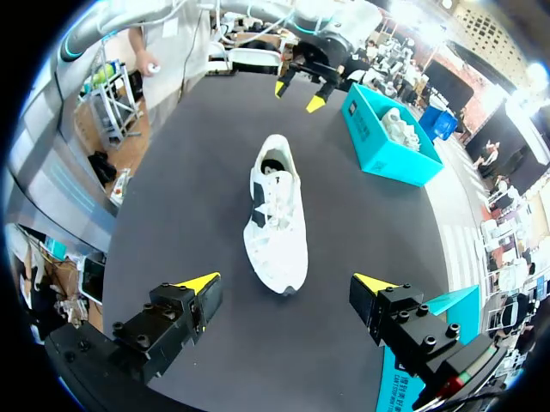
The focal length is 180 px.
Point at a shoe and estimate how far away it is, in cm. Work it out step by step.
Position in the image: (277, 217)
Opposite edges: (250, 217), (303, 213)
Size in the image = sqrt((303 - 250)**2 + (217 - 213)**2) = 53 px
Physical size ~ 9.2 cm
Depth = focal length * physical size / size in the image = 180 * 9.2 / 53 = 31.2 cm
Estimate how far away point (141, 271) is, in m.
0.26
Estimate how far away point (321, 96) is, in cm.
30.5
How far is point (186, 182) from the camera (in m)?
0.37
